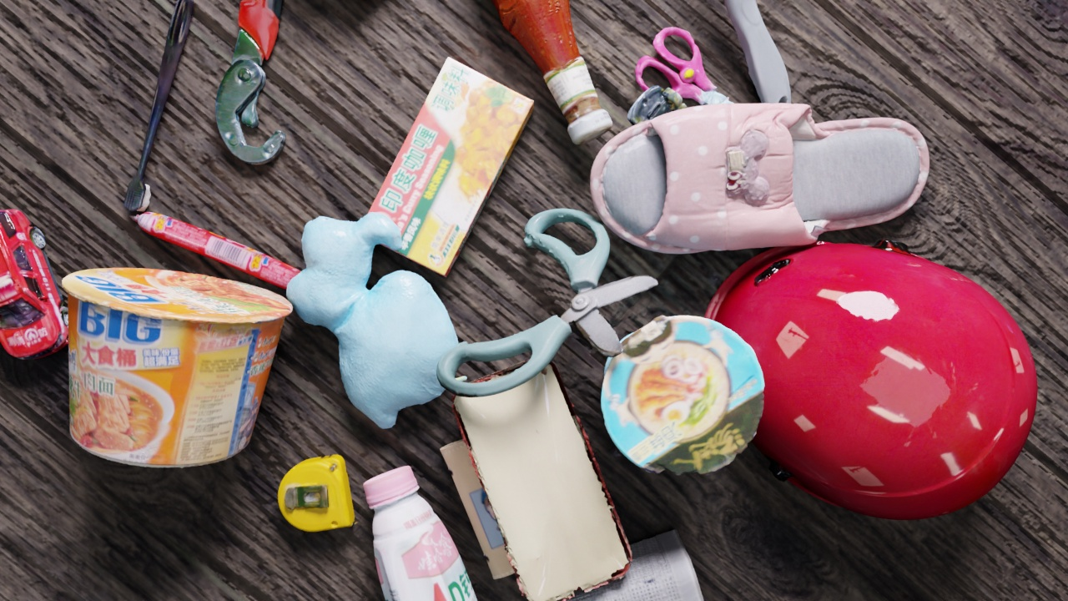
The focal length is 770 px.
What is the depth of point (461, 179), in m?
0.596
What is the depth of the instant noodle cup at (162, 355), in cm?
55.5
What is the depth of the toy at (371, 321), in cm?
59.5
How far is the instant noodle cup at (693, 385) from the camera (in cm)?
56.8
